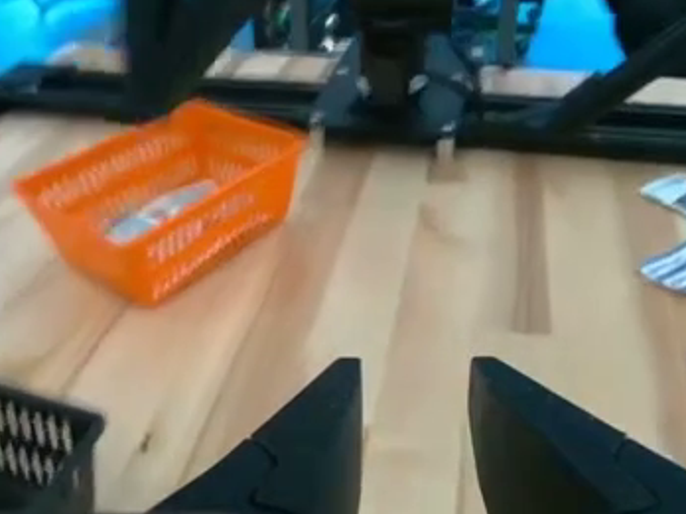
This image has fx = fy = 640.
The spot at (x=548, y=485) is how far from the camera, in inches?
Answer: 2.8 inches
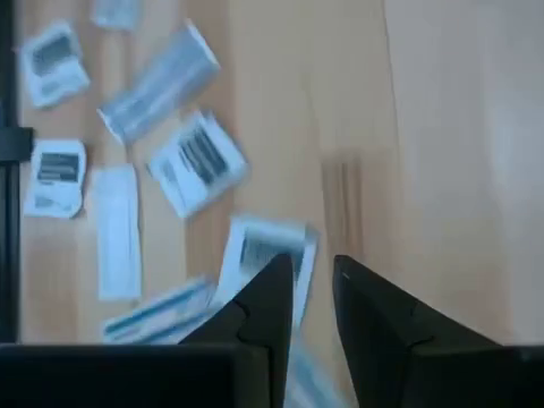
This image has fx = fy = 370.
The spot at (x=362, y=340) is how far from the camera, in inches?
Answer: 3.1 inches
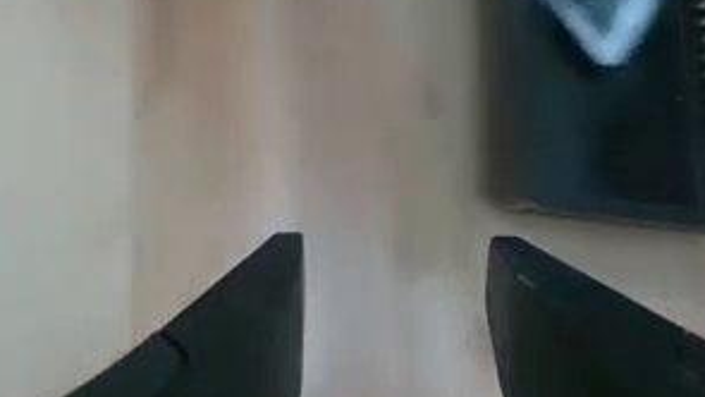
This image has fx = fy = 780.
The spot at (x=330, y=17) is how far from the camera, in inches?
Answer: 9.8 inches
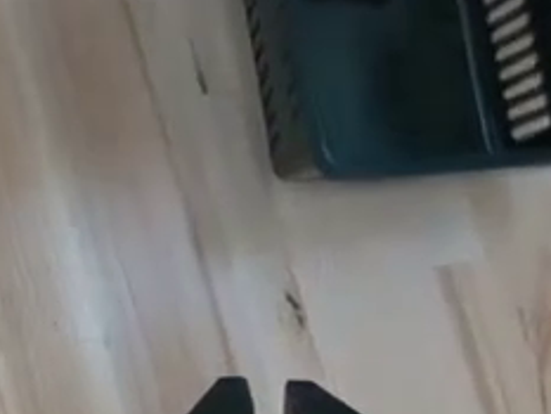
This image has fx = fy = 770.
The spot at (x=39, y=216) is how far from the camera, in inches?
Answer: 8.1 inches
